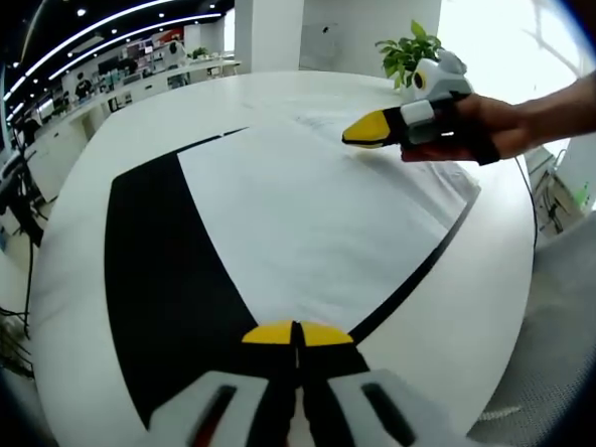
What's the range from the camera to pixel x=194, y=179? 0.214 metres.
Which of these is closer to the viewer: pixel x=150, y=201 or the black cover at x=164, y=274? The black cover at x=164, y=274.
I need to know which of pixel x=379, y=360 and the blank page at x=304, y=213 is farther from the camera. The blank page at x=304, y=213.
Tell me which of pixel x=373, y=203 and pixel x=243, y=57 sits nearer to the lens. Pixel x=373, y=203.
